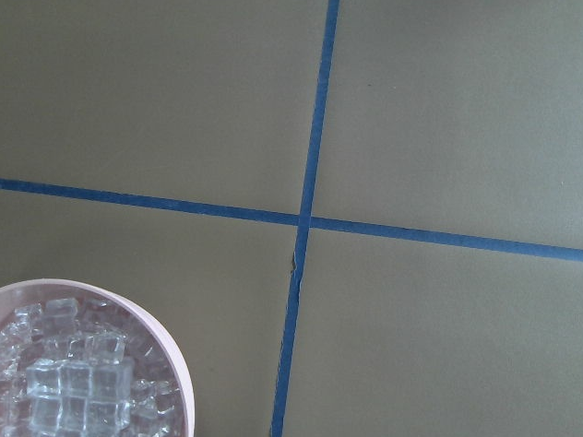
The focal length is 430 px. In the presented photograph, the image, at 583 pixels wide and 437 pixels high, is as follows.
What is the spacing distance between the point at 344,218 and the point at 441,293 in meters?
0.107

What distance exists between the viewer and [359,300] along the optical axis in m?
0.376

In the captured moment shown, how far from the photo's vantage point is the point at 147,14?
41.5 cm

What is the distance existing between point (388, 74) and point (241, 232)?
200 mm

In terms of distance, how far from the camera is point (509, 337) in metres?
0.365

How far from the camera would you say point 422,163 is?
1.262 feet

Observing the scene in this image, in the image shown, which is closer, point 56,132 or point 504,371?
point 504,371

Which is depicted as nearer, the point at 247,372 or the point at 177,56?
the point at 247,372

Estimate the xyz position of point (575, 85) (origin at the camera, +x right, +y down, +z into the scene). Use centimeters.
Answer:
(25.7, -12.1, 38.4)

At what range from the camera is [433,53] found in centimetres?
39.4

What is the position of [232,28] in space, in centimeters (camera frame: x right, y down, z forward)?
(-5.7, -18.3, 40.9)

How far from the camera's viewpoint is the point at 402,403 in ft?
1.197

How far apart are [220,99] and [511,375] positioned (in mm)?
357

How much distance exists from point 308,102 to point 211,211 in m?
0.135

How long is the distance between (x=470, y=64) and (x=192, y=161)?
0.272 meters

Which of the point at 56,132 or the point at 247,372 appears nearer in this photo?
the point at 247,372

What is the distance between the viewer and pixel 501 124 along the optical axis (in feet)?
1.260

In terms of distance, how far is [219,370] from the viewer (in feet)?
1.232

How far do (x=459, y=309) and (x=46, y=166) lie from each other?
0.401 meters

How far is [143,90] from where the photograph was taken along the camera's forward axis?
407 millimetres

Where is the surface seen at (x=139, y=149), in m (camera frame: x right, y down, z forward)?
(-0.143, -0.065, 0.402)
